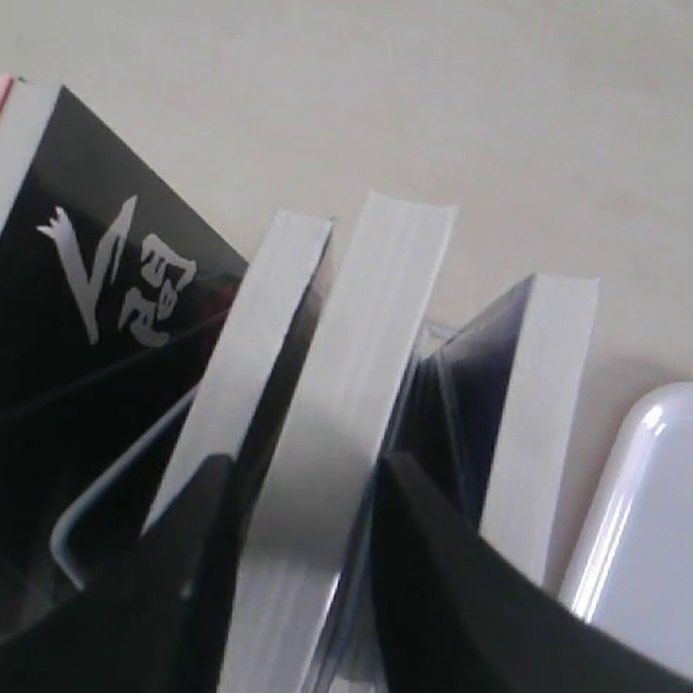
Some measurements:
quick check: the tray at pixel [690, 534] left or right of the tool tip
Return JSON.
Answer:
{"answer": "right"}
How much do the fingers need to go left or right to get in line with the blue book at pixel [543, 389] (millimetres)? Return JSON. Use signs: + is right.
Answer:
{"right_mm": 42}
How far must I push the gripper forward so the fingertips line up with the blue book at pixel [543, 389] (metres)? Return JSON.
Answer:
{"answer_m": 0.012}
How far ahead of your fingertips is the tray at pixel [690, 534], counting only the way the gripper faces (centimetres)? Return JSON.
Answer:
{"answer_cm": 14.7}
